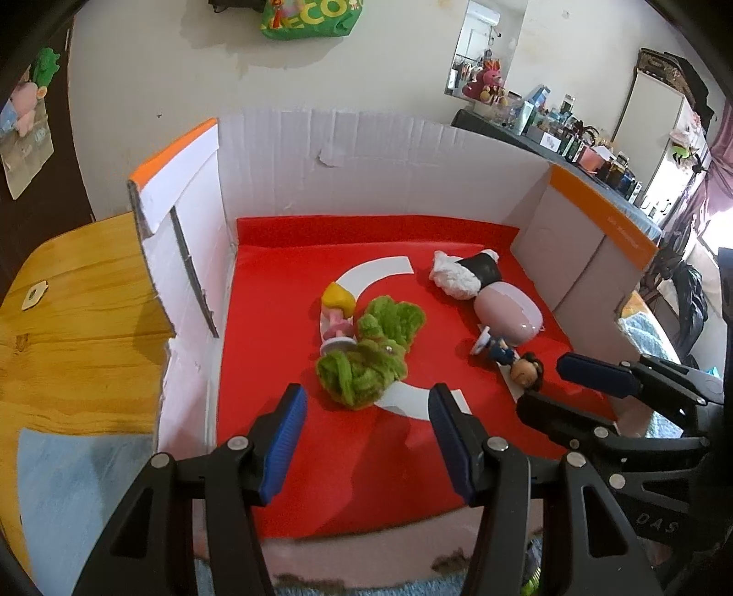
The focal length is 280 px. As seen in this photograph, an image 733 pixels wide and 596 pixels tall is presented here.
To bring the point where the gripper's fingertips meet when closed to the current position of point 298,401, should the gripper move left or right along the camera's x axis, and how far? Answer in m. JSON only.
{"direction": "left", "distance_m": 0.028}

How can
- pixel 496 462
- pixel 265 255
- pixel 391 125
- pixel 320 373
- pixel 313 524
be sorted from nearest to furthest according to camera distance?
pixel 496 462 < pixel 313 524 < pixel 320 373 < pixel 391 125 < pixel 265 255

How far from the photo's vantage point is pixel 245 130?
13.7cm

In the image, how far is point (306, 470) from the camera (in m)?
0.11

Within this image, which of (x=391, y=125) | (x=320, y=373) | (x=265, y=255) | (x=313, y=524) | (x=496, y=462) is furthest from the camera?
(x=265, y=255)

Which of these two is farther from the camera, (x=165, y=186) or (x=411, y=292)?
(x=411, y=292)

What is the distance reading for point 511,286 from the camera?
18.7 cm

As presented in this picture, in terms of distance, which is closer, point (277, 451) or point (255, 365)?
point (277, 451)

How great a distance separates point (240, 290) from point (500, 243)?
237mm

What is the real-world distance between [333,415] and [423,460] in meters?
0.05

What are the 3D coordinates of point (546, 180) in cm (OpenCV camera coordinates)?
(16.3, -12.6, 19.7)

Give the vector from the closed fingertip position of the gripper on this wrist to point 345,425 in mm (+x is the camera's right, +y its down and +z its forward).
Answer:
(-11, 18, 2)

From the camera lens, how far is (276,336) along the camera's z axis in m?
0.16

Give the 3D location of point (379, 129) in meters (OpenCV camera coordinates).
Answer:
(0.008, -0.129, 0.161)

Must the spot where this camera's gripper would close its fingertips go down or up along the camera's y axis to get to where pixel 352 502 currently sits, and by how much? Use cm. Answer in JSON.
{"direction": "down", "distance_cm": 4.7}

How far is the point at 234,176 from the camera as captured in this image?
158 millimetres

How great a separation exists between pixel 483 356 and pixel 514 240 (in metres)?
0.15

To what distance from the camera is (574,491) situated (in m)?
0.05

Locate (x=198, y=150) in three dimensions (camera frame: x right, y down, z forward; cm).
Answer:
(-8.5, -8.4, 10.3)

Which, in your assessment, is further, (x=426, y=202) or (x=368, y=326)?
(x=426, y=202)

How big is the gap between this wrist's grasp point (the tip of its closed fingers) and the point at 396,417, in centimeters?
2.3

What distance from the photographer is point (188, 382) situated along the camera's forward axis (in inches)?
4.17

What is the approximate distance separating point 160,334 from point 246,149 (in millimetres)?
136

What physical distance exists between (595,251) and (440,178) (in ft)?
0.46

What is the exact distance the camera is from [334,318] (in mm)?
154

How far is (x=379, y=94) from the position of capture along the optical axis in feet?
2.90

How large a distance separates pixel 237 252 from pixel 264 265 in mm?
27
